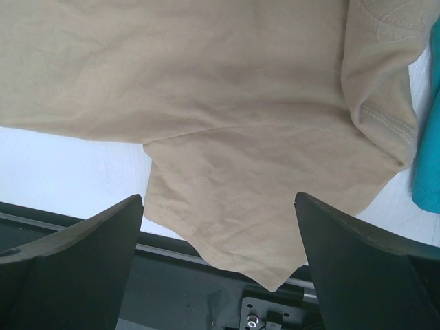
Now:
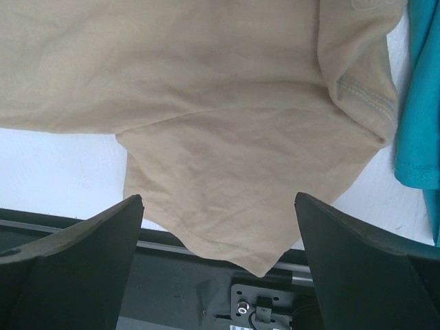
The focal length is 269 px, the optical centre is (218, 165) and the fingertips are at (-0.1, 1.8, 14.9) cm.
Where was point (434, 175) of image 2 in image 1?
out of view
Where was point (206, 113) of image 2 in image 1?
[231, 128]
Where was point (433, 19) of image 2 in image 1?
out of view
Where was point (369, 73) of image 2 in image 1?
[390, 99]
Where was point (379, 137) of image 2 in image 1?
[397, 161]
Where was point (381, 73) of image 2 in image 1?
[402, 100]
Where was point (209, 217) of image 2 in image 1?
[226, 229]
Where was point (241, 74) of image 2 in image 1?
[267, 94]
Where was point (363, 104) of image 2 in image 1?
[383, 128]
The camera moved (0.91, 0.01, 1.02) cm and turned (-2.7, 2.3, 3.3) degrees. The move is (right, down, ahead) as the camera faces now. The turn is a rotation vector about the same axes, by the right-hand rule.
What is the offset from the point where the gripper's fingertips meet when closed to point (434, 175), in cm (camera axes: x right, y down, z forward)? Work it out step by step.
In image 1: out of view, so can't triangulate
Depth by eye ≈ 18.7 cm
Right of the camera ≈ 15.5 cm
Down from the camera ≈ 0.7 cm
From the fingertips = (right, down, depth) − fingertips = (15.5, 0.7, 18.7) − (-0.1, 1.8, 14.9) = (15.6, -1.1, 3.8) cm
Is that point where the fingertips would close? no
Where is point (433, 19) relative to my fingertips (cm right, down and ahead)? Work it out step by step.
In image 1: out of view, so can't triangulate
Depth by eye ≈ 14.8 cm
Right of the camera ≈ 12.1 cm
Down from the camera ≈ -8.1 cm
From the fingertips = (right, down, depth) − fingertips = (12.1, -8.1, 14.8) − (-0.1, 1.8, 14.9) = (12.2, -9.9, -0.1) cm
Is that point where the fingertips would close? no
